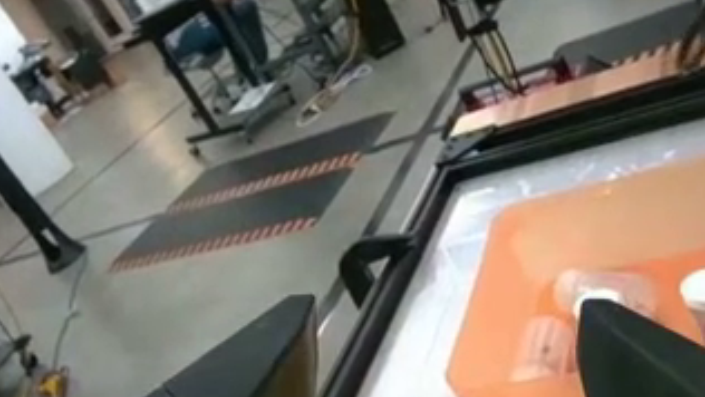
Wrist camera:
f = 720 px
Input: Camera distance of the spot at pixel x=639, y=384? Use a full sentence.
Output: In this image, the depth of the spot at pixel x=639, y=384 is roughly 8.4 cm.
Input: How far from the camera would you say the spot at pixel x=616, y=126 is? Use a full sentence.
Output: The depth at the spot at pixel x=616, y=126 is 66.6 cm.
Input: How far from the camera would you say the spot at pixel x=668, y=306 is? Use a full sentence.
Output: The distance between the camera and the spot at pixel x=668, y=306 comes out to 45.5 cm.
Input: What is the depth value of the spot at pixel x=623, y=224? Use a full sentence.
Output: Looking through the camera, the spot at pixel x=623, y=224 is about 49.9 cm away.
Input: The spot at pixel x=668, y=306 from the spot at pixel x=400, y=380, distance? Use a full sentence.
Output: The spot at pixel x=668, y=306 and the spot at pixel x=400, y=380 sit about 19.8 cm from each other.
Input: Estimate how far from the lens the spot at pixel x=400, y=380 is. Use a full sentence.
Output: In this image, the depth of the spot at pixel x=400, y=380 is roughly 53.9 cm.
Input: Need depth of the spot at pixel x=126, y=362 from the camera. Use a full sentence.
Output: From the viewpoint of this photo, the spot at pixel x=126, y=362 is 278.7 cm away.
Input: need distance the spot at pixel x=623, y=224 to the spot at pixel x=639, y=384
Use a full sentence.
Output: The actual distance between the spot at pixel x=623, y=224 and the spot at pixel x=639, y=384 is close to 44.3 cm.
